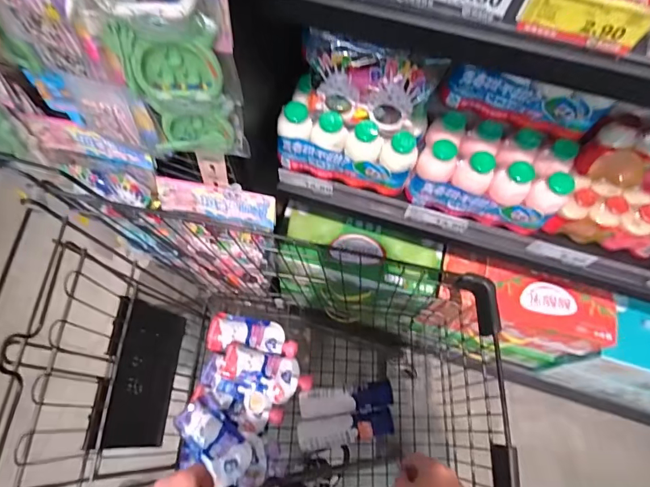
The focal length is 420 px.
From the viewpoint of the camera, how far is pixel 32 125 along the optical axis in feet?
1.89

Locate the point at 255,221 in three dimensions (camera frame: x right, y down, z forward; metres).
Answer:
(-0.108, -0.034, 0.644)

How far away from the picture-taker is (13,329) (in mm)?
498

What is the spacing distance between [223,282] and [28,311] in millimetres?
377

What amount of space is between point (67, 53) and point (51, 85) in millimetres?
147

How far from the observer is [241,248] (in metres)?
0.68

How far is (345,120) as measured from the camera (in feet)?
1.96

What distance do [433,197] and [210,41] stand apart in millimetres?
402

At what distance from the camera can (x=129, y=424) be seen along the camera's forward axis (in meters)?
0.64

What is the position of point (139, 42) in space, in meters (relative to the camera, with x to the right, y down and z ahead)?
(-0.152, -0.165, 0.339)

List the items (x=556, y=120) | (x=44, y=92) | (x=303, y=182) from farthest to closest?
(x=303, y=182) → (x=556, y=120) → (x=44, y=92)

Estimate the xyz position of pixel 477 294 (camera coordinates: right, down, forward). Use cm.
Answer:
(23.3, 7.8, 64.7)

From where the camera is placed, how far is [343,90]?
1.849ft

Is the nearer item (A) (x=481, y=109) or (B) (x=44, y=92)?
(B) (x=44, y=92)

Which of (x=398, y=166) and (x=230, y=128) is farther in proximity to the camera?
(x=398, y=166)

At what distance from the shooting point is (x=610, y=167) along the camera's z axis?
0.58m

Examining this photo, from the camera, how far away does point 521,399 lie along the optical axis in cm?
125.2

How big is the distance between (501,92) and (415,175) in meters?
0.15

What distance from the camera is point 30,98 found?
547 mm

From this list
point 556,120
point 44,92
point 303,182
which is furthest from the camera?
point 303,182

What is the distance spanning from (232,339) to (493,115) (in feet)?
2.02

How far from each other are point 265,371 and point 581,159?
2.083 feet

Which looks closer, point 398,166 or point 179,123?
point 179,123
